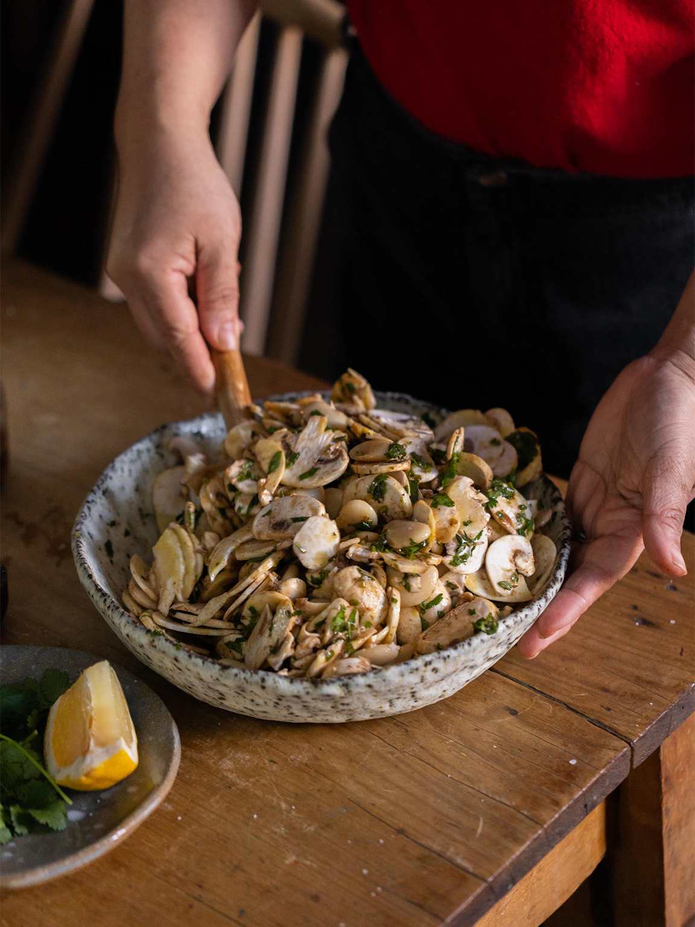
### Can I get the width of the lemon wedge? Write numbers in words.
Five centimetres.

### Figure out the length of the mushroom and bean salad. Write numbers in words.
Twenty-five centimetres.

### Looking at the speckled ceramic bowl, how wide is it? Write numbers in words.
Twenty-four centimetres.

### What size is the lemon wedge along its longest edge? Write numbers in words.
Seven centimetres.

